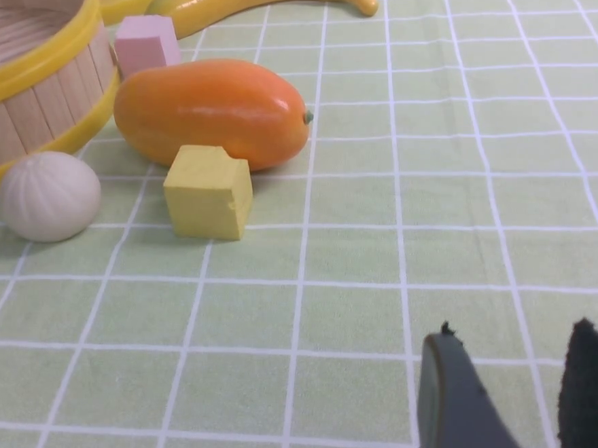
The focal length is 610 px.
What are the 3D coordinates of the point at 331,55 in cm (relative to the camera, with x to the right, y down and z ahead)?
(2.3, -12.3, 45.4)

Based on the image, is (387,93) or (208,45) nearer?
(387,93)

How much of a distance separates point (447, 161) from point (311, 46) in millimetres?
164

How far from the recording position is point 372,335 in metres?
0.274

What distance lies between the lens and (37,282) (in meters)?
0.308

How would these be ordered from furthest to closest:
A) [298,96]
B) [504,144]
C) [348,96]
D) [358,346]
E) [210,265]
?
[348,96], [504,144], [298,96], [210,265], [358,346]

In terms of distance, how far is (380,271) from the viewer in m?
0.300

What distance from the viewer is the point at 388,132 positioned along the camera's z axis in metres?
0.382

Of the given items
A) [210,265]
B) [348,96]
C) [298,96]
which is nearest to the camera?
[210,265]

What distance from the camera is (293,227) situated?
0.326m

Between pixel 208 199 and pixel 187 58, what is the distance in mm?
205

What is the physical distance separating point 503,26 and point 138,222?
30.8 cm

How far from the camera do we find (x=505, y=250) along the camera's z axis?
30.6 cm

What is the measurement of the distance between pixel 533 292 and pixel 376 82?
19.5 centimetres

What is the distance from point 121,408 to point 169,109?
15.9 cm

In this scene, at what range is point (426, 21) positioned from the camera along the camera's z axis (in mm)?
480

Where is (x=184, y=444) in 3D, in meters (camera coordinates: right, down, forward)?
(-0.045, 0.087, 0.241)

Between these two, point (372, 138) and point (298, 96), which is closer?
point (298, 96)

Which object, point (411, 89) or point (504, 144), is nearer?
point (504, 144)

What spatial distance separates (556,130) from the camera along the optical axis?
0.372 meters

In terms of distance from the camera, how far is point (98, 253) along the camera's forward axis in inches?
12.63

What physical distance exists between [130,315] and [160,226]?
0.061 m

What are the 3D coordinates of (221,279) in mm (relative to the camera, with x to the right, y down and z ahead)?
(-39, 27, 303)
